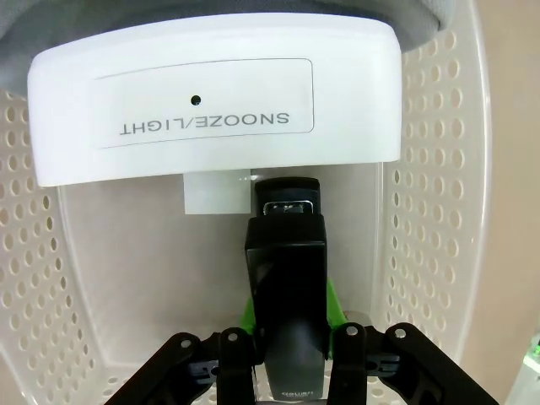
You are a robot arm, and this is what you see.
Prompt: whats closer to the camera point <333, 153> or point <186, 178>
Response: Point <333, 153> is nearer.

Prompt: whats closer to the camera point <33, 235> or point <108, 53>
Response: Point <108, 53> is nearer.

Prompt: How far does the camera sit from point <406, 161>? No need to be exact.
Response: Depth: 144 millimeters.

Prompt: How much distance lies between point <108, 53> and point <49, 253>, point to point? No need to be exact.
Response: Around 121 millimeters, point to point.

Prompt: Give the depth of point <49, 253> relative to the camera. No need to be exact.
Response: Its depth is about 139 millimeters.

Prompt: Guess how far point <105, 382> is from the lens. No need to be exact.
Response: 158 millimeters.

